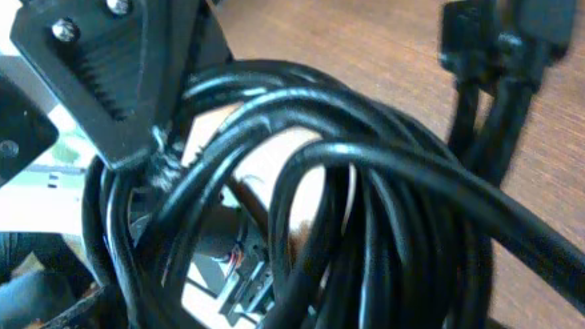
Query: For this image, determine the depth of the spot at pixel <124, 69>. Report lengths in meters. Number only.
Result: 0.137
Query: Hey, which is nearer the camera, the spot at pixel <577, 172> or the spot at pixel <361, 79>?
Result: spot at pixel <577, 172>
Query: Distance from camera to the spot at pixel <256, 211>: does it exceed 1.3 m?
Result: no
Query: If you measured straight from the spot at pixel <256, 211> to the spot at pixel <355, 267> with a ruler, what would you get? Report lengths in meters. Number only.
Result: 0.467
